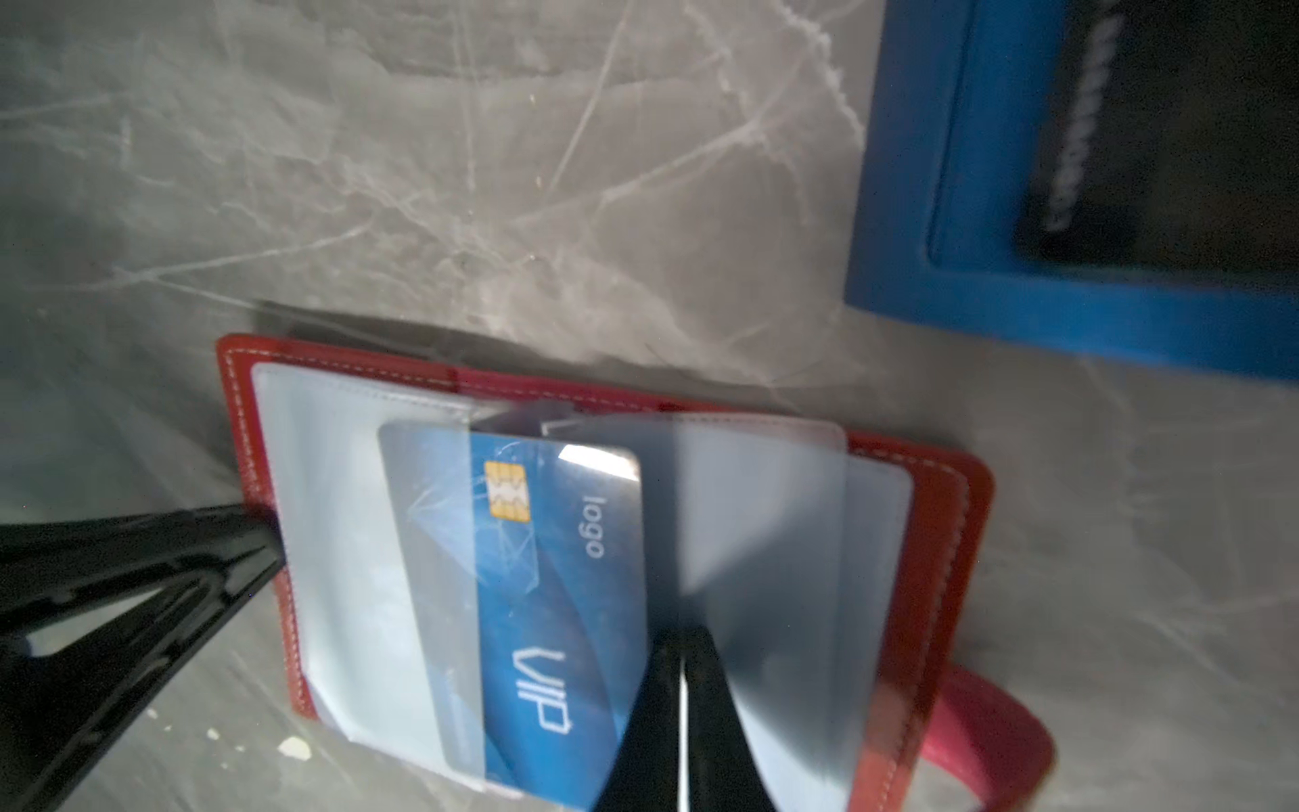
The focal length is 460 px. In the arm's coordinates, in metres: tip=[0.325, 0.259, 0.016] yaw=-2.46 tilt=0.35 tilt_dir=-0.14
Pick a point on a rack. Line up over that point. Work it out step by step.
Rack: pixel (907, 210)
Going straight down, the gripper lands at: (674, 635)
Error right in the picture ~ 0.034 m
Error up in the picture ~ 0.079 m
Picture right, in the arm's axes = (cos(yaw), sin(yaw)) = (cos(-2.46), sin(-2.46)) = (-0.777, -0.630)
Picture up, in the arm's axes = (-sin(yaw), cos(yaw)) = (0.630, -0.777)
Move = error right * picture right + error up * picture up = 0.034 * (-0.777, -0.630) + 0.079 * (0.630, -0.777) = (0.023, -0.083) m
New position = tip + move = (0.325, 0.259) + (0.023, -0.083) = (0.348, 0.176) m
Distance to move = sqrt(0.023**2 + (-0.083)**2) = 0.086 m
Lined up to begin with (within 0.02 m)? 0.086 >= 0.02, so no
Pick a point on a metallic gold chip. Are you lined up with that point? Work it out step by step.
Metallic gold chip: pixel (507, 493)
Going straight down, the gripper lands at: (674, 635)
Error right in the picture ~ -0.031 m
Error up in the picture ~ 0.033 m
Picture right, in the arm's axes = (cos(yaw), sin(yaw)) = (cos(-2.46), sin(-2.46)) = (-0.777, -0.630)
Picture up, in the arm's axes = (-sin(yaw), cos(yaw)) = (0.630, -0.777)
Move = error right * picture right + error up * picture up = -0.031 * (-0.777, -0.630) + 0.033 * (0.630, -0.777) = (0.045, -0.006) m
New position = tip + move = (0.325, 0.259) + (0.045, -0.006) = (0.370, 0.253) m
Distance to move = sqrt(0.045**2 + (-0.006)**2) = 0.045 m
Lined up (within 0.02 m)? 0.045 >= 0.02, so no
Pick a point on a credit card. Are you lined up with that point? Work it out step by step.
Credit card: pixel (561, 598)
Going straight down, the gripper lands at: (674, 635)
Error right in the picture ~ -0.021 m
Error up in the picture ~ 0.012 m
Picture right, in the arm's axes = (cos(yaw), sin(yaw)) = (cos(-2.46), sin(-2.46)) = (-0.777, -0.630)
Picture up, in the arm's axes = (-sin(yaw), cos(yaw)) = (0.630, -0.777)
Move = error right * picture right + error up * picture up = -0.021 * (-0.777, -0.630) + 0.012 * (0.630, -0.777) = (0.024, 0.004) m
New position = tip + move = (0.325, 0.259) + (0.024, 0.004) = (0.349, 0.263) m
Distance to move = sqrt(0.024**2 + 0.004**2) = 0.024 m
Lined up (within 0.02 m)? 0.024 >= 0.02, so no
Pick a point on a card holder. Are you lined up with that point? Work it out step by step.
Card holder: pixel (946, 561)
Going straight down, the gripper lands at: (674, 635)
Error right in the picture ~ 0.050 m
Error up in the picture ~ 0.027 m
Picture right, in the arm's axes = (cos(yaw), sin(yaw)) = (cos(-2.46), sin(-2.46)) = (-0.777, -0.630)
Picture up, in the arm's axes = (-sin(yaw), cos(yaw)) = (0.630, -0.777)
Move = error right * picture right + error up * picture up = 0.050 * (-0.777, -0.630) + 0.027 * (0.630, -0.777) = (-0.022, -0.052) m
New position = tip + move = (0.325, 0.259) + (-0.022, -0.052) = (0.303, 0.207) m
Distance to move = sqrt((-0.022)**2 + (-0.052)**2) = 0.056 m
Lined up (within 0.02 m)? 0.056 >= 0.02, so no
